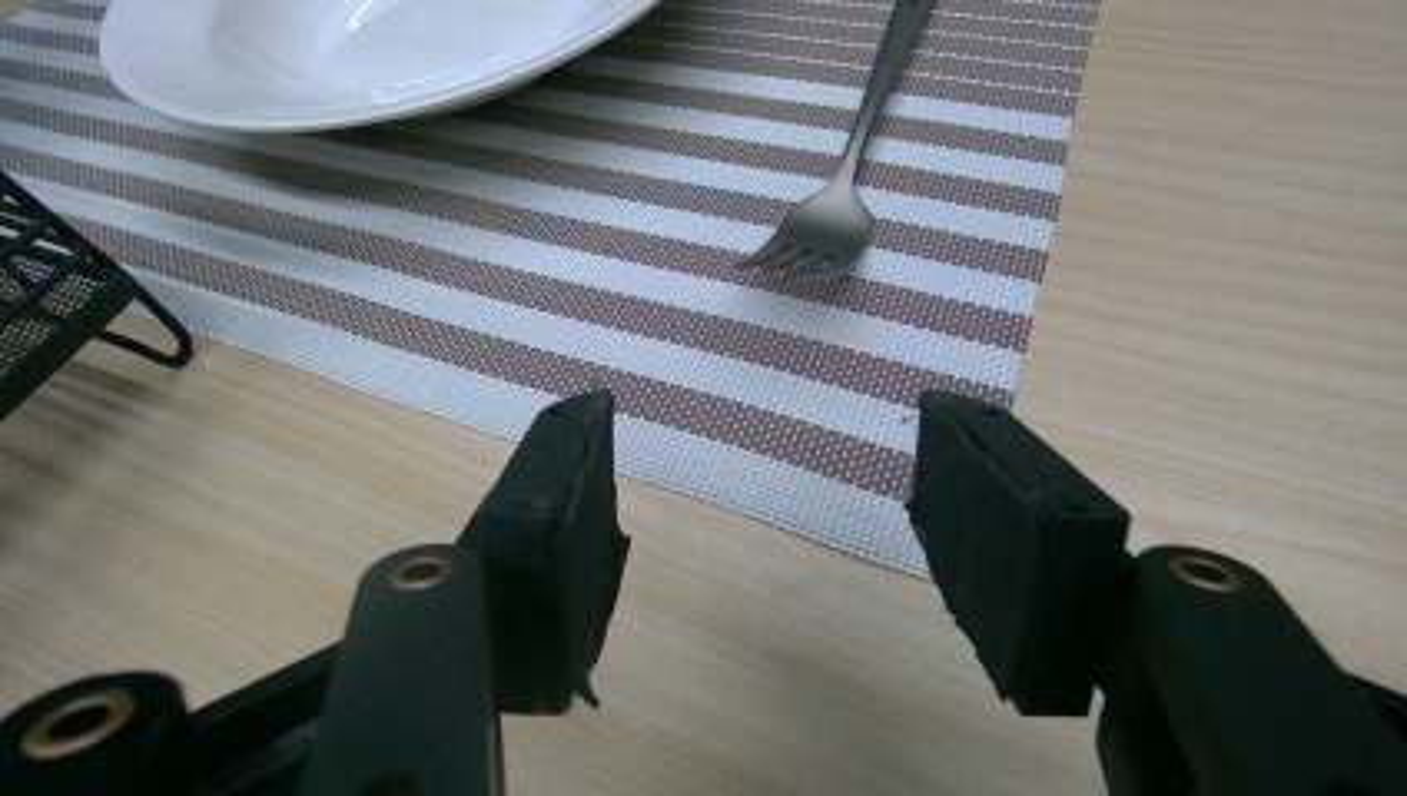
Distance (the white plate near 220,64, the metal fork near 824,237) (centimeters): 20.6
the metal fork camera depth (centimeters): 18.9
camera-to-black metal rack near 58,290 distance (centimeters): 17.6
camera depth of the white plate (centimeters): 23.4
